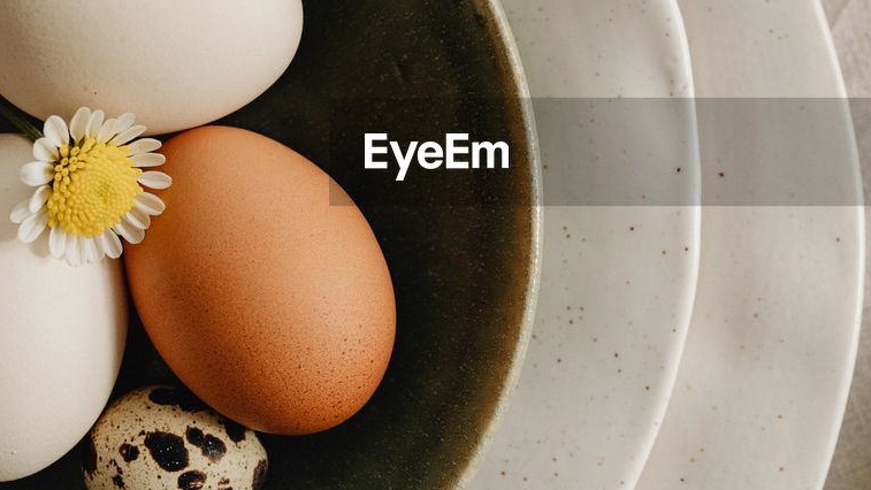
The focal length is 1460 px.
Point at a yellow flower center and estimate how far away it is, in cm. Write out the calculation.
Pixel: (91, 186)
Edges: (67, 232), (114, 146)
Span in pixels = √((114 − 67)² + (232 − 146)²) = 98 px
Real span ≈ 1.6 cm
Distance = focal length × real span / span in pixels = 1460 × 1.6 / 98 = 23.8 cm
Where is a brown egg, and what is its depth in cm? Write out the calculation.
Pixel: (264, 285)
Edges: (186, 132), (334, 425)
Span in pixels = √((334 − 186)² + (425 − 132)²) = 328 px
Real span ≈ 5.4 cm
Distance = focal length × real span / span in pixels = 1460 × 5.4 / 328 = 24.0 cm
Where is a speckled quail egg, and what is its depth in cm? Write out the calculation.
Pixel: (170, 462)
Edges: (81, 449), (264, 477)
Span in pixels = √((264 − 81)² + (477 − 449)²) = 185 px
Real span ≈ 3.1 cm
Distance = focal length × real span / span in pixels = 1460 × 3.1 / 185 = 24.5 cm
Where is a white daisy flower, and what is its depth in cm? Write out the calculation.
Pixel: (91, 185)
Edges: (50, 253), (135, 115)
Span in pixels = √((135 − 50)² + (253 − 115)²) = 162 px
Real span ≈ 2.7 cm
Distance = focal length × real span / span in pixels = 1460 × 2.7 / 162 = 24.3 cm
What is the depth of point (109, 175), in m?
0.236
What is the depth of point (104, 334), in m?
0.247
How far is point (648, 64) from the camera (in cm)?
26.8
